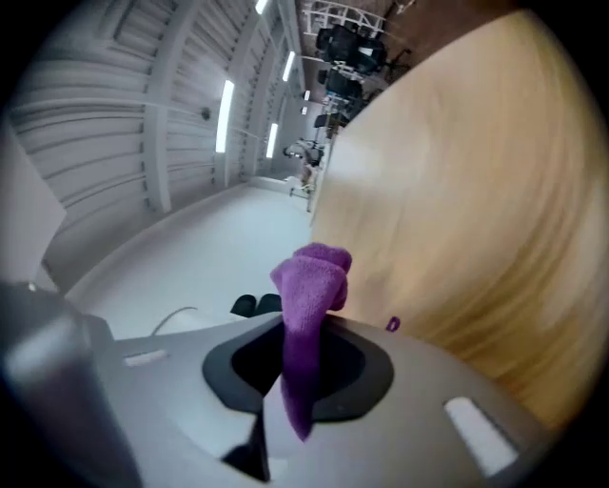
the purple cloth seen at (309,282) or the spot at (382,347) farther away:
purple cloth seen at (309,282)
